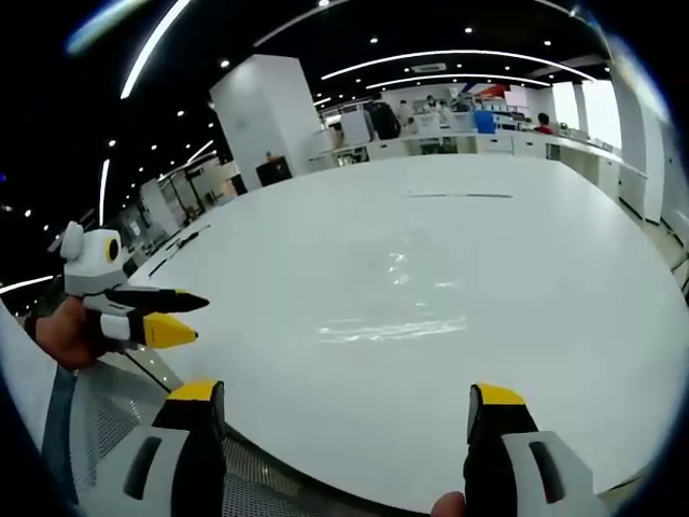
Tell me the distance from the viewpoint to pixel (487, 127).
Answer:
approximately 155.3cm
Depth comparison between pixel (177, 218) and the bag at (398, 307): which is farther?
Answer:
pixel (177, 218)
